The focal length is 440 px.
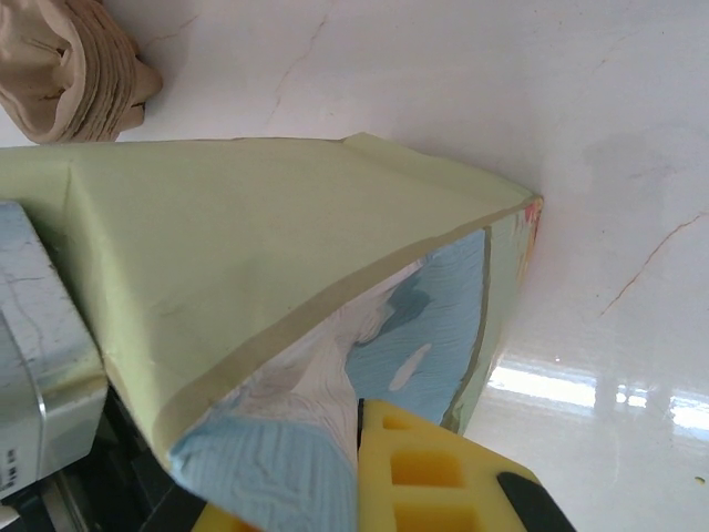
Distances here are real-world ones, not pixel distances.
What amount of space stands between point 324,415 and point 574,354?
0.243 metres

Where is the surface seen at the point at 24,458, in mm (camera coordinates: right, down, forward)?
(-71, 42, 94)

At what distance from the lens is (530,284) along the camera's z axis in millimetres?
269

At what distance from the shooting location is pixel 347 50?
0.296m

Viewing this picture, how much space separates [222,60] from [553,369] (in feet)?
1.107

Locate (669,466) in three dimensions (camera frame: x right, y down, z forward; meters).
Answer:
(0.185, 0.117, 0.252)

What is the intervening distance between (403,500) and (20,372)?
7.1cm

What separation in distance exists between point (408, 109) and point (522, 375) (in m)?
0.189

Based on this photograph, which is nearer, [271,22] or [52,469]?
[52,469]

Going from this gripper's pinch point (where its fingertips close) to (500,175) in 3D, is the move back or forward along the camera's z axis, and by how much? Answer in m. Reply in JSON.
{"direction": "forward", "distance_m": 0.169}

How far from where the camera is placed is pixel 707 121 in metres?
0.211

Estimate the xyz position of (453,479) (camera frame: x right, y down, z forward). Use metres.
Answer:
(0.016, 0.033, 0.068)

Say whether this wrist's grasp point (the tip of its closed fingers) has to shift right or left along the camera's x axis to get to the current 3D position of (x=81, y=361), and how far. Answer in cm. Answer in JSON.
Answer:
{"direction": "left", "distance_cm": 5.4}

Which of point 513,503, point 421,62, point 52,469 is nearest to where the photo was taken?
point 513,503

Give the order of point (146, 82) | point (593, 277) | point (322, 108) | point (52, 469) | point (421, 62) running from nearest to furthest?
point (52, 469)
point (593, 277)
point (421, 62)
point (322, 108)
point (146, 82)

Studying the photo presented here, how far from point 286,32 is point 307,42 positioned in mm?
20

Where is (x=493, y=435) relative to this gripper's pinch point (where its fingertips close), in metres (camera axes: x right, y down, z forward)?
(0.097, 0.084, 0.209)

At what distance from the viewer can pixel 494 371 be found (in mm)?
292

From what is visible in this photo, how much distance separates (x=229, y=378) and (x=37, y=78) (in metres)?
0.430

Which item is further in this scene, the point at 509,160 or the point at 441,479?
the point at 509,160

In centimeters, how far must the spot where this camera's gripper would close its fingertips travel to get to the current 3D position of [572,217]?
20.9

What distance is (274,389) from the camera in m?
0.068

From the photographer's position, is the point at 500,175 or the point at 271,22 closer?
the point at 500,175

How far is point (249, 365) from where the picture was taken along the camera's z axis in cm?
6.6

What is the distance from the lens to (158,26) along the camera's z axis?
37.7 cm

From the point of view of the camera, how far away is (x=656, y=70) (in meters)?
0.216

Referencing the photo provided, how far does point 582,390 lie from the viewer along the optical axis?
0.267 metres
